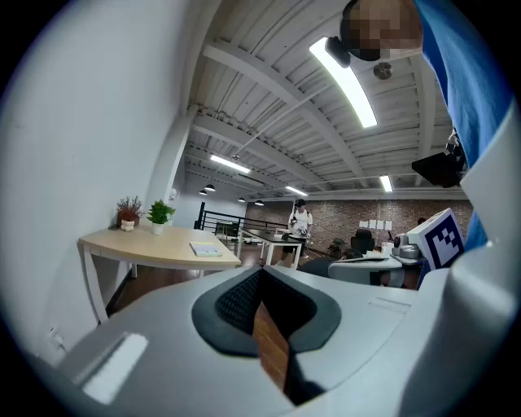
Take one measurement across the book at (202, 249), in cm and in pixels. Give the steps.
Physical size ≈ 20.7 cm
Edge pixels: (191, 248), (221, 251)
Apparent size = √((221 − 191)² + (251 − 248)²) = 30 px
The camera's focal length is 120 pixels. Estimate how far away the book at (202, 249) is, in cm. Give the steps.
Distance from the camera = focal length × physical size / apparent size = 120 × 20.7 / 30 = 82.8 cm
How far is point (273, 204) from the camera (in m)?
6.092
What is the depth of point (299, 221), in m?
2.665
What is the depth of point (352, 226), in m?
3.903
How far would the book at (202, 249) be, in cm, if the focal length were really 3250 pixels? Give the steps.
Distance from the camera = focal length × physical size / apparent size = 3250 × 20.7 / 30 = 2242.5 cm
